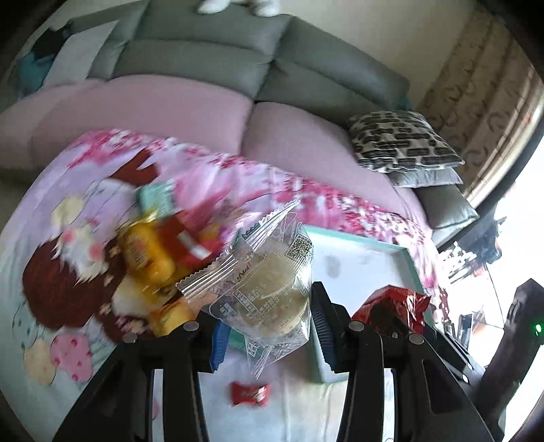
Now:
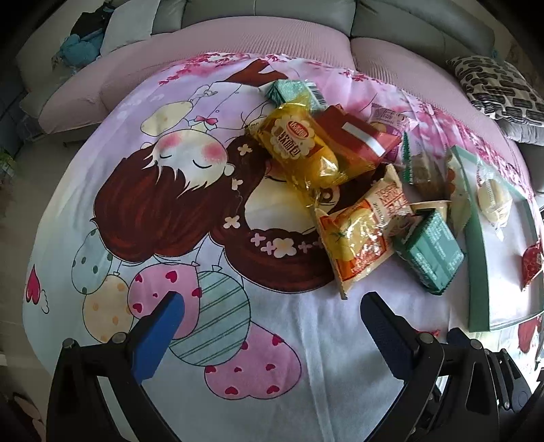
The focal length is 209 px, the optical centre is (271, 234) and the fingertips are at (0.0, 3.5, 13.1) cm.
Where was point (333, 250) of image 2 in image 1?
[158, 333]
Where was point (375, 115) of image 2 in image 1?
[215, 215]
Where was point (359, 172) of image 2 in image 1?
[181, 276]
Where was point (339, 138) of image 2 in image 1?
[173, 247]
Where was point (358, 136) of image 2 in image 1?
[185, 245]
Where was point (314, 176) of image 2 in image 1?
[149, 281]
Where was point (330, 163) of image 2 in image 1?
[157, 273]
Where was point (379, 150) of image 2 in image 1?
[201, 255]
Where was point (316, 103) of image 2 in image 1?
[166, 210]
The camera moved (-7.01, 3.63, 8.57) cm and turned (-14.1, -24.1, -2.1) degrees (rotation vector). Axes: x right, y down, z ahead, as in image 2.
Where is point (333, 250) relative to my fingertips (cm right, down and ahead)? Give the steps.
Same point in image 1: (158, 333)
Lens distortion: too large to triangulate
Estimated depth ≈ 13.2 cm
Right of the camera ≈ 4.1 cm
Down from the camera ≈ 1.0 cm
From the fingertips = (right, down, depth) − fingertips = (4.1, 1.0, 13.2) − (0.0, 3.5, 13.1) = (4.1, -2.5, 0.1) cm
Between the fingers? no
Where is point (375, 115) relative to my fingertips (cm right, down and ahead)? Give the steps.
Same point in image 1: (215, 215)
Lens distortion: too large to triangulate
Estimated depth ≈ 18.4 cm
Right of the camera ≈ 11.6 cm
Down from the camera ≈ -13.1 cm
From the fingertips = (right, down, depth) − fingertips = (11.6, -13.1, 18.4) − (0.0, 3.5, 13.1) = (11.6, -16.6, 5.3) cm
Between the fingers? no
